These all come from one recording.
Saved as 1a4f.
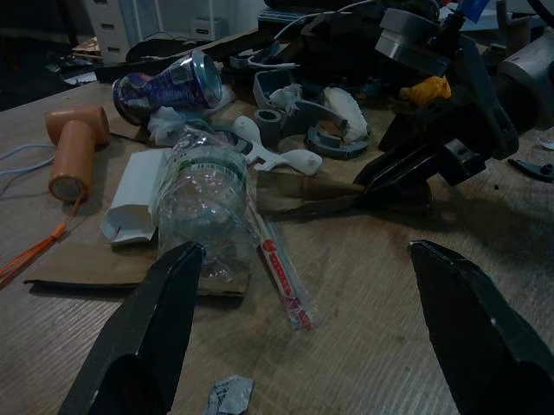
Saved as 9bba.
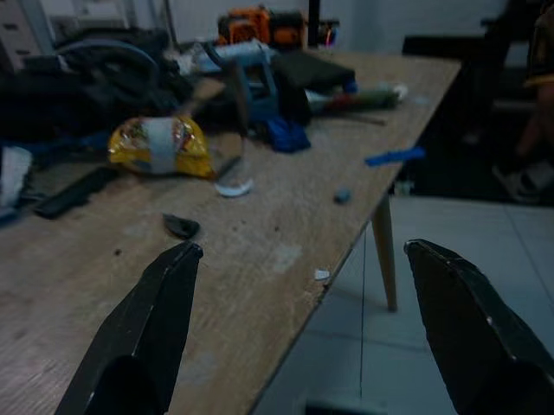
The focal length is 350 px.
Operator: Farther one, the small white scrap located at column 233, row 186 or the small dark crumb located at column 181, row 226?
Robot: the small white scrap
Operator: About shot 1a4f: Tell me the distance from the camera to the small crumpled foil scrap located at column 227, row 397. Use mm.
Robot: 174 mm
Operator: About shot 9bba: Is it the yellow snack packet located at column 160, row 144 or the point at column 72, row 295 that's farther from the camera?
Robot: the yellow snack packet located at column 160, row 144
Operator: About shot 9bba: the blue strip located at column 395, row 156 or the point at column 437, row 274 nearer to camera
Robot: the point at column 437, row 274
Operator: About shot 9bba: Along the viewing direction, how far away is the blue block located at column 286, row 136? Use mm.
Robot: 426 mm
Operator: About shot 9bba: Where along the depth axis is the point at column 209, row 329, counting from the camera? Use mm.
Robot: 236 mm
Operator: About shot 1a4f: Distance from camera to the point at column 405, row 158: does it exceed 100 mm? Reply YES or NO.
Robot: YES
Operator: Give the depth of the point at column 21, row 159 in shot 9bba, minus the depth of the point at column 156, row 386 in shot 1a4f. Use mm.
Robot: 289 mm
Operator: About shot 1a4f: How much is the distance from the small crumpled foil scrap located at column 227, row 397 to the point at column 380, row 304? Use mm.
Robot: 102 mm
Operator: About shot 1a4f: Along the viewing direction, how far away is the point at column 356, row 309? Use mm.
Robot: 212 mm
